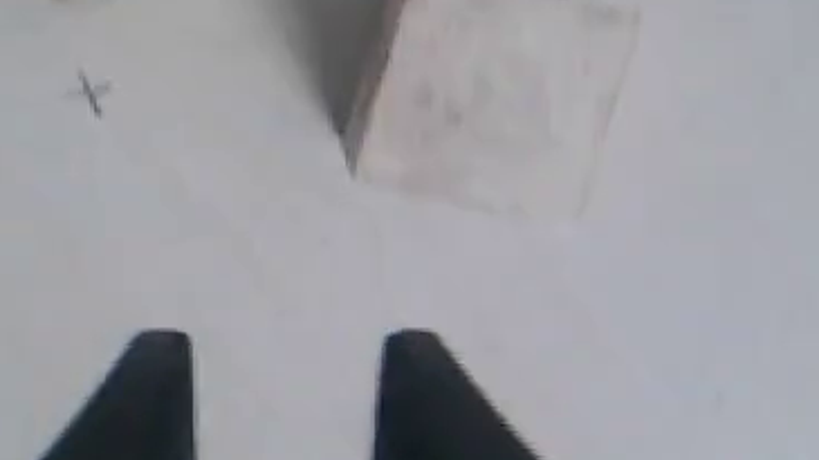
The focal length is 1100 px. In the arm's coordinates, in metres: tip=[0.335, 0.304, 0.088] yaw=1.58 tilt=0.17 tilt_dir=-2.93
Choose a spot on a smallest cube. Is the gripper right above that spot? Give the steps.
Smallest cube: at (492, 86)
Where the gripper would land: (299, 173)
Offset right in the picture ≈ 0.031 m
Offset up in the picture ≈ 0.026 m
Picture right, in the arm's axes = (cos(yaw), sin(yaw)) = (cos(1.58), sin(1.58)) = (-0.009, 1.000)
Picture up, in the arm's axes = (-sin(yaw), cos(yaw)) = (-1.000, -0.009)
Move = offset right × picture right + offset up × picture up = 0.031 × (-0.009, 1.000) + 0.026 × (-1.000, -0.009) = (-0.026, 0.031) m
New position = tip + move = (0.335, 0.304) + (-0.026, 0.031) = (0.309, 0.335) m
Length of the move = √((-0.026)² + 0.031²) = 0.040 m
Lined up (within 0.02 m)? 0.040 ≥ 0.02, so no
